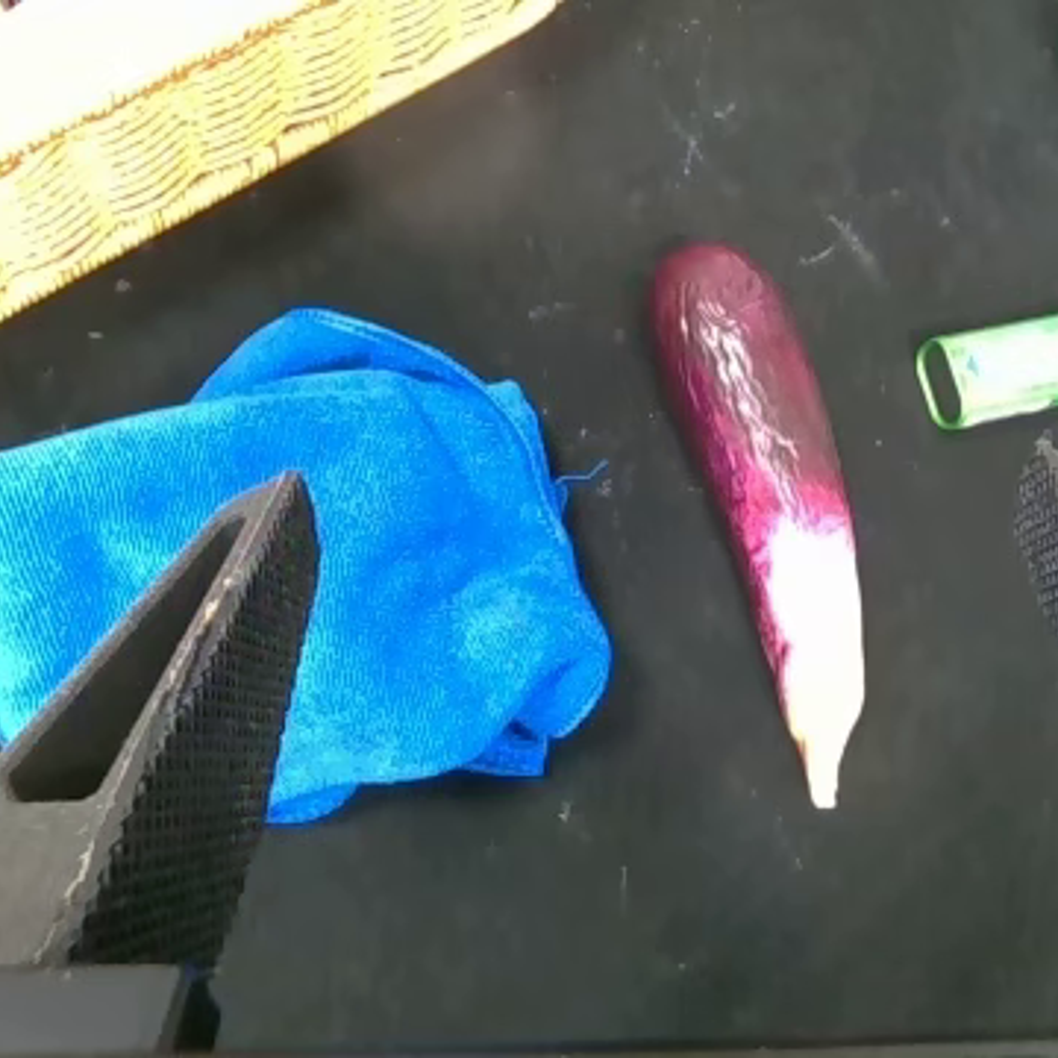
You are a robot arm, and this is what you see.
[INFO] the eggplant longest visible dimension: 14.9 cm
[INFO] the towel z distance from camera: 24.3 cm
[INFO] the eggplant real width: 3.5 cm
